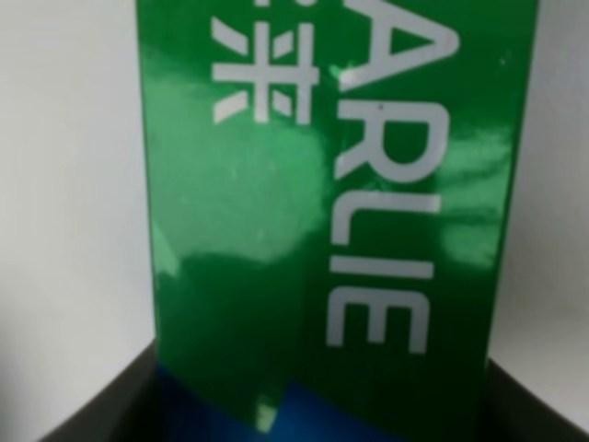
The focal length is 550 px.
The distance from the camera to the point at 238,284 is 89 mm.
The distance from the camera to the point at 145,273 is 143 mm.
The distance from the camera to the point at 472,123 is 78 mm.
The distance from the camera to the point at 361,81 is 79 mm.
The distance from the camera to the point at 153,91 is 83 mm.
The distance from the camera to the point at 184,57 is 81 mm.
